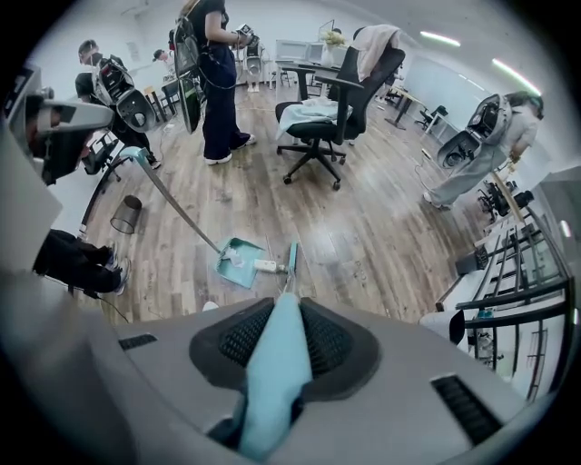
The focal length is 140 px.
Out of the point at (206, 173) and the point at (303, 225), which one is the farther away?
The point at (206, 173)
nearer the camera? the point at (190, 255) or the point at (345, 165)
The point at (190, 255)
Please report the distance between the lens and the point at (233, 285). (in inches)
28.5 inches
